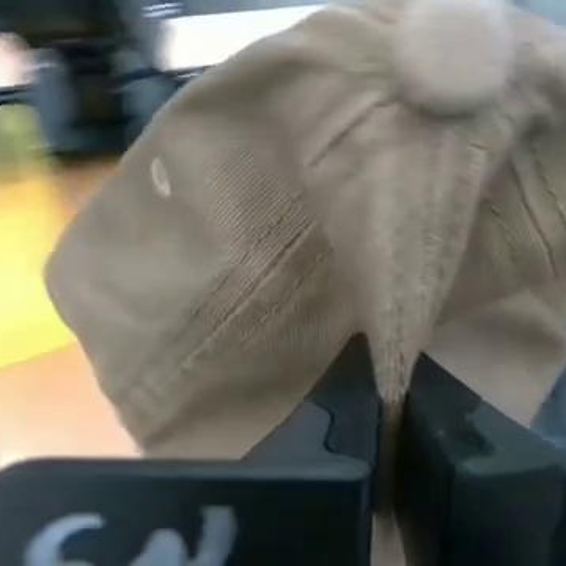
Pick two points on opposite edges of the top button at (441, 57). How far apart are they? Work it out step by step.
Actual size: about 2.4 cm
Edges: (392, 57), (513, 57)
Size in the image = 513 - 392 = 121 px
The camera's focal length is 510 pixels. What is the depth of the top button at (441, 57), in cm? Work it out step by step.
Depth = focal length * actual size / size in the image = 510 * 2.4 / 121 = 10.1 cm
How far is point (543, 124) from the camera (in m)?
0.107
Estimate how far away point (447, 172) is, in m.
0.098
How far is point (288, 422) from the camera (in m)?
0.069
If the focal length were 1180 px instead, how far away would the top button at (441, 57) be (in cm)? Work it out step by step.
Depth = focal length * actual size / size in the image = 1180 * 2.4 / 121 = 23.4 cm
